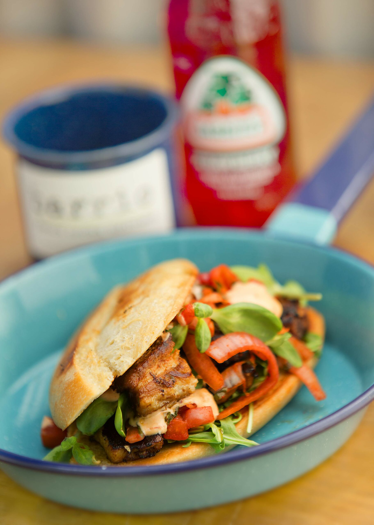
A straight line from the pork belly slice seen at <157, 378> to the sandwich seen at <182, 366> would be 1.5 centimeters long.
A straight line from the top bun slice seen at <117, 336> to the toasted bread roll seen at <258, 414> would be 7.4 centimeters long.
A straight line from point <119, 108> to point <56, 206> would be 9.7 centimeters long.
A straight line from point <114, 226> to point <180, 41> would be 12.3 centimeters long.
The depth of the sandwich is 42.6 centimeters.
In this image, the depth of the toasted bread roll seen at <258, 414> is roughly 43.1 centimeters.
